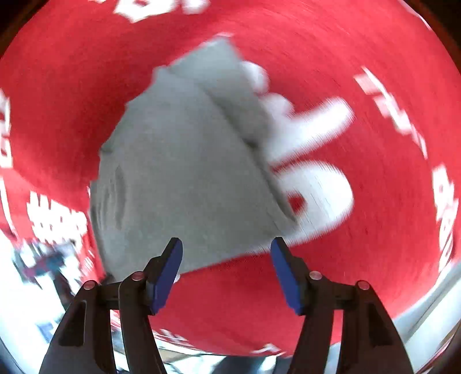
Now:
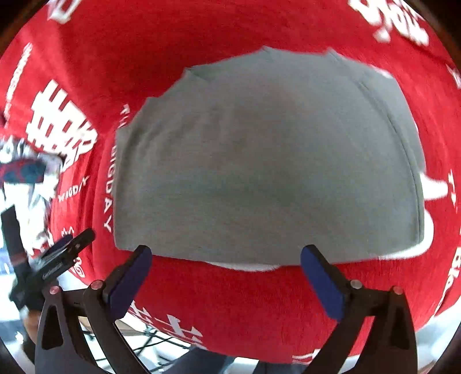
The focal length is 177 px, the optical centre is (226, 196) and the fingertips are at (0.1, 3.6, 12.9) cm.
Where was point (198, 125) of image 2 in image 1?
[114, 193]
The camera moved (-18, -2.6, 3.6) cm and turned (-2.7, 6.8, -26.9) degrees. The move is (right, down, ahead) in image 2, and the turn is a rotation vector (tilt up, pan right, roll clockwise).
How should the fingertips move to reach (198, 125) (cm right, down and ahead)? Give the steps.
Match in image 1: (114, 193)
Lens distortion: too large to triangulate
Estimated depth ≈ 22.6 cm
Right of the camera ≈ -3.7 cm
Down from the camera ≈ -9.6 cm
Offset = (right, down, depth) - fingertips = (-3.7, -9.6, 22.6) - (0.1, 3.6, 12.9) = (-3.8, -13.2, 9.7) cm
Is that point where the fingertips would close? no
